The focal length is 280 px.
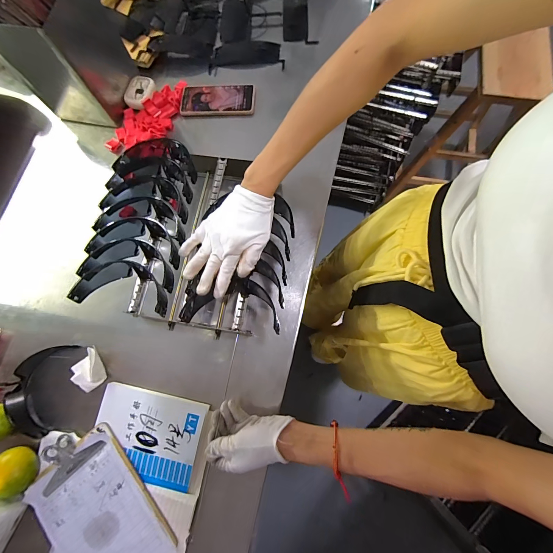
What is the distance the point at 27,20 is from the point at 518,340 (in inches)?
28.14

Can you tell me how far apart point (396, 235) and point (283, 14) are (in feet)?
2.18

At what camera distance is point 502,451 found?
0.29 m

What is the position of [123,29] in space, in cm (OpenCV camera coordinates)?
(-36.5, -58.9, 66.6)

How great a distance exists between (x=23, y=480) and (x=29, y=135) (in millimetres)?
894

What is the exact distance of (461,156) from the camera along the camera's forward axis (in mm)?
1029

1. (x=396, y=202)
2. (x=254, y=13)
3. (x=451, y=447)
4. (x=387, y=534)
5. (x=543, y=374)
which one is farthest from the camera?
(x=387, y=534)

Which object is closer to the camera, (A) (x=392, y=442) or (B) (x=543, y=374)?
(B) (x=543, y=374)

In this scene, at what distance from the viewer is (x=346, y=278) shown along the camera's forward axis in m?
0.53

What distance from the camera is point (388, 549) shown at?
1225 mm

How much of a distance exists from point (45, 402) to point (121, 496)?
7.95 inches

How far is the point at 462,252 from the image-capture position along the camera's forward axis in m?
0.28

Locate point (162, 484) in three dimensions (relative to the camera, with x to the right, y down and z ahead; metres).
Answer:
(-0.173, 0.314, 0.421)

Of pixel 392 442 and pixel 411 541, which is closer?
pixel 392 442

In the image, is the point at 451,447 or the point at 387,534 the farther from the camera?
the point at 387,534

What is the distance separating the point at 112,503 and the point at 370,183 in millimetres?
1267

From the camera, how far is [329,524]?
1200mm

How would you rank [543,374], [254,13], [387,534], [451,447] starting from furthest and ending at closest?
[387,534] → [254,13] → [451,447] → [543,374]

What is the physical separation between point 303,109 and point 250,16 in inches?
23.08

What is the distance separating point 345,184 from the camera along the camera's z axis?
123.8 centimetres

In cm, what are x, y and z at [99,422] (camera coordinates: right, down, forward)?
(-28.0, 23.0, 44.0)

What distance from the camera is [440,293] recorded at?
0.974 feet

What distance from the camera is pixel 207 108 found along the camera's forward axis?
60.5 centimetres
